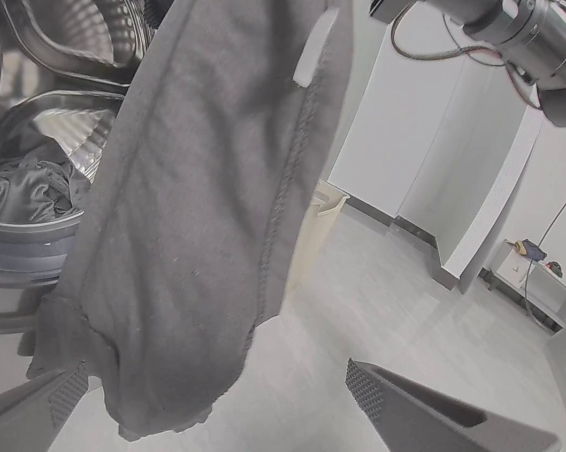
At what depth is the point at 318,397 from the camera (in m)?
0.611

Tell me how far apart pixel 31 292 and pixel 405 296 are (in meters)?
1.450

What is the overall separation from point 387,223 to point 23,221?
2596 mm

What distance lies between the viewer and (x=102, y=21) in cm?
35.5

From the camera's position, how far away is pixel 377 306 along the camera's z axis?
3.710 feet

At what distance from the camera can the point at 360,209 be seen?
8.477 ft

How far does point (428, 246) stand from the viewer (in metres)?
2.563

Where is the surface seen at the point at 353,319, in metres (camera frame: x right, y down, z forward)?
(0.259, 0.327, 0.976)

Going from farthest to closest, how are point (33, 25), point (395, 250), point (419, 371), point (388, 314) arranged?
point (395, 250) > point (388, 314) > point (419, 371) > point (33, 25)

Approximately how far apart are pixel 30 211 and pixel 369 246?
176.6 centimetres

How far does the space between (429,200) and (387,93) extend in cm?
99.1

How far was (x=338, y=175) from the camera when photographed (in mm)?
2565

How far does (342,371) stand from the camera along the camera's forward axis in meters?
0.726

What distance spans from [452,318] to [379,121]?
167.6cm

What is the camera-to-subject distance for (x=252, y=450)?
0.430 meters

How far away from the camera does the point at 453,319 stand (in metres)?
1.355

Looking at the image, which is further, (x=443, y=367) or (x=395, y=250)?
(x=395, y=250)

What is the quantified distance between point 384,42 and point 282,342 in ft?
8.313

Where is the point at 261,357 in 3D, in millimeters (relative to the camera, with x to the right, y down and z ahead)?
(-42, 324, 648)

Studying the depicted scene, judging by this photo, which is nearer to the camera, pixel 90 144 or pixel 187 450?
pixel 187 450

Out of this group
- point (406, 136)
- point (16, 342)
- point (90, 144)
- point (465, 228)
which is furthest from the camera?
point (406, 136)

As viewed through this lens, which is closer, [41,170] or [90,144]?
[41,170]

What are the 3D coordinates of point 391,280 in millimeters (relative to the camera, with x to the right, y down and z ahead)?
(568, 279, 1437)
